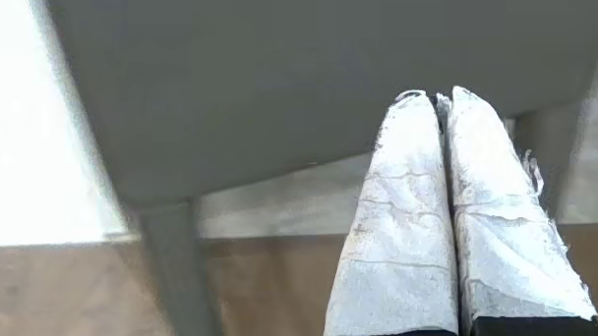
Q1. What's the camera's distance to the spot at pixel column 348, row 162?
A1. 1231 mm

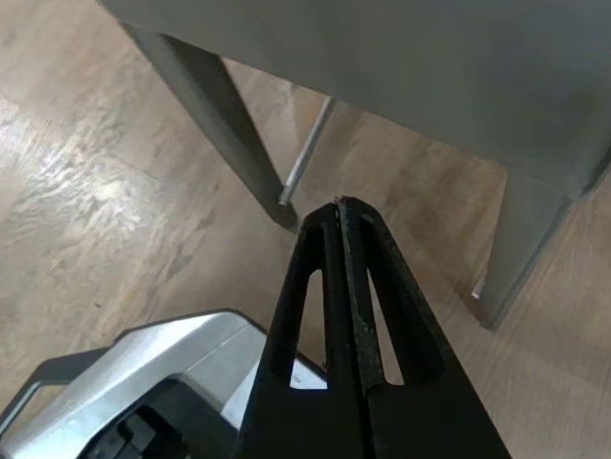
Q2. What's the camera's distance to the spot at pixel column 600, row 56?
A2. 220 mm

